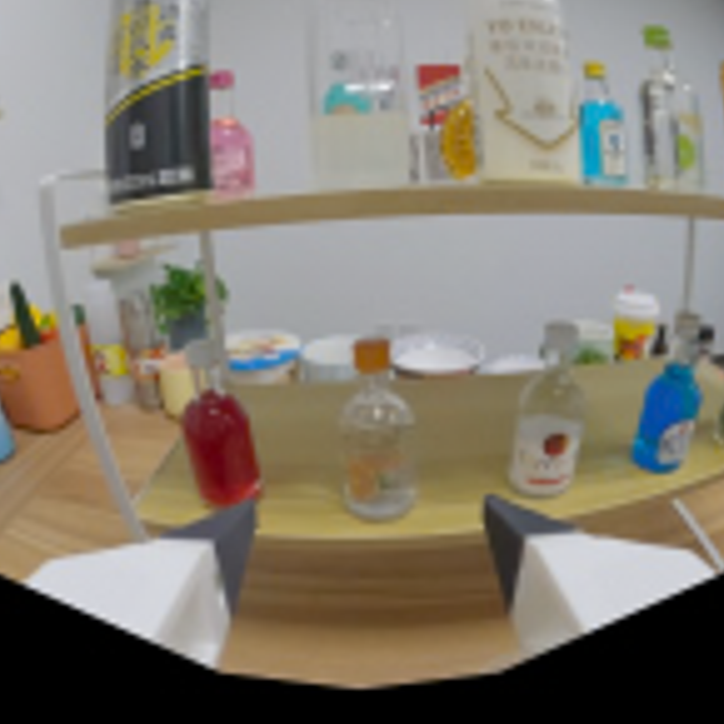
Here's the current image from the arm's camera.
The scene depth at the blue-labelled bottle @ column 601, row 122 is twenty-four centimetres.
The camera is separated from the red label @ column 546, row 441 by twenty-one centimetres.
The distance separating the wooden table @ column 47, row 516 and the blue-labelled bottle @ column 601, row 122 is roughly sixty-nine centimetres.
Looking through the camera, the spot at column 247, row 391 is about thirty-nine centimetres away.
In the real scene, the pink bottle @ column 232, row 137 and the red bottle @ column 222, row 446 are separated by twenty centimetres, point to point.
In camera coordinates, the orange pot @ column 32, row 381 has a depth of fifty-four centimetres.
Relative to the camera, the wooden table @ column 47, row 516 sits at a depth of forty-one centimetres.
